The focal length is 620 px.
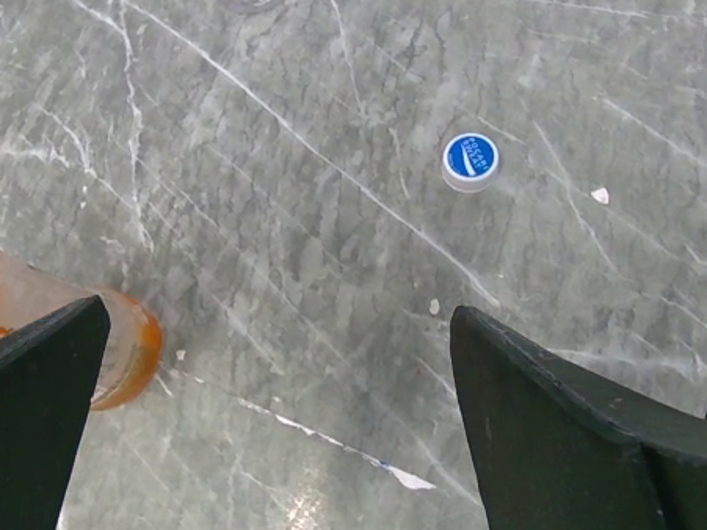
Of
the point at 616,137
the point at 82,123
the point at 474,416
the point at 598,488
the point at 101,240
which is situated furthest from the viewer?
the point at 82,123

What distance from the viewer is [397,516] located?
304mm

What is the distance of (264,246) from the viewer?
35.2cm

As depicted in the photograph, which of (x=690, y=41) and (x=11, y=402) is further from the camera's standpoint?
(x=690, y=41)

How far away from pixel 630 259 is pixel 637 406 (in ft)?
0.842

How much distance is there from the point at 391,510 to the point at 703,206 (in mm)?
221

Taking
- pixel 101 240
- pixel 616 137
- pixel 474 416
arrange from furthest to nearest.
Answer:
pixel 101 240 → pixel 616 137 → pixel 474 416

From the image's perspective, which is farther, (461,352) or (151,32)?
(151,32)

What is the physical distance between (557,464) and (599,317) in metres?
0.241

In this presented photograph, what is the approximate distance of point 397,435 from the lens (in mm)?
314

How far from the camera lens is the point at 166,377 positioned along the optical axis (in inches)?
13.28

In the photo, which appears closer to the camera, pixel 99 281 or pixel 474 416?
pixel 474 416

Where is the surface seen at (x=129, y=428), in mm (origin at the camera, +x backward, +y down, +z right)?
(-331, 91, -124)

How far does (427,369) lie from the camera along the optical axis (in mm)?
322

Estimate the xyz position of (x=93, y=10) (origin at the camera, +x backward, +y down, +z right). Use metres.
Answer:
(-0.422, -0.184, -0.188)

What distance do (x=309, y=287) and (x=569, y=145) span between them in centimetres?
16.4

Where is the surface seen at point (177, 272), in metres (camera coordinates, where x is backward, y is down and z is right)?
(-0.355, 0.004, -0.103)

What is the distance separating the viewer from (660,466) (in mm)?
71

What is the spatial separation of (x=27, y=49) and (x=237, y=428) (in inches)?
12.36

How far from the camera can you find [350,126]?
1.205ft

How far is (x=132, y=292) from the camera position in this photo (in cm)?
35.5

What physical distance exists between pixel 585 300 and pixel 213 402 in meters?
0.201

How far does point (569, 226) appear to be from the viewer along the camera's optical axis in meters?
0.334
